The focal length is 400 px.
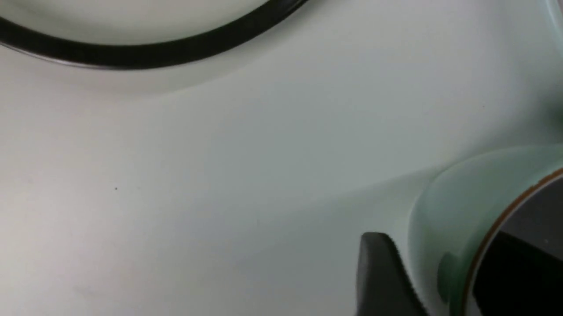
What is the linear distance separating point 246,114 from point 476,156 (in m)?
0.092

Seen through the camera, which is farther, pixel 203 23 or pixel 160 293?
pixel 160 293

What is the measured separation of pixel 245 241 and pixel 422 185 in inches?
2.91

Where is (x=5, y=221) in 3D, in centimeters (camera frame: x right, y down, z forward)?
(-10.9, 2.3, 15.6)

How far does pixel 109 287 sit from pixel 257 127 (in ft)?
0.288

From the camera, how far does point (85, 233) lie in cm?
15.8

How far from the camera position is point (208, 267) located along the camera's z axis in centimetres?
16.1

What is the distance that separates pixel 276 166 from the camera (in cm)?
15.6

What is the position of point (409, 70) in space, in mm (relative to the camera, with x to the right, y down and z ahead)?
(48, -35, 152)

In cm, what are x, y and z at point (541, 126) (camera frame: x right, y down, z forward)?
(10.1, -1.4, 15.6)

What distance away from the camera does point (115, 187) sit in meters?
0.156

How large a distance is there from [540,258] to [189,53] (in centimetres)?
11.3

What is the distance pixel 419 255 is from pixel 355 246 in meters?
0.025

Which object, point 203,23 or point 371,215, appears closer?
point 203,23

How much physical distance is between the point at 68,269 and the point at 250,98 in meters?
0.100

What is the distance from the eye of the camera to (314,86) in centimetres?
15.2

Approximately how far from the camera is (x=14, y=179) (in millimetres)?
154

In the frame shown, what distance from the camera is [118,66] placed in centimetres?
12.7

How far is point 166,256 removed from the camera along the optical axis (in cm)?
16.0

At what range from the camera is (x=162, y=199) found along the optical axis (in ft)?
0.514
